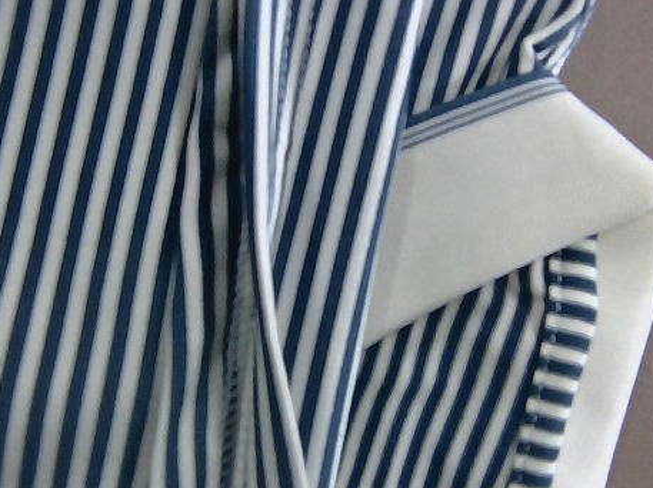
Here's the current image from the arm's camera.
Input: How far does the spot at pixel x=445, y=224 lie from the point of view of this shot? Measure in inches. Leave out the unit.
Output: 5.7
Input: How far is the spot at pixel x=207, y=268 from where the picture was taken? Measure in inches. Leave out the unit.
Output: 5.2
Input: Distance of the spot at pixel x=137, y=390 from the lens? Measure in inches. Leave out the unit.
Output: 5.1
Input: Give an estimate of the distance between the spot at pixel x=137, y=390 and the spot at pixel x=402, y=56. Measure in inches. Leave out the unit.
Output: 3.4
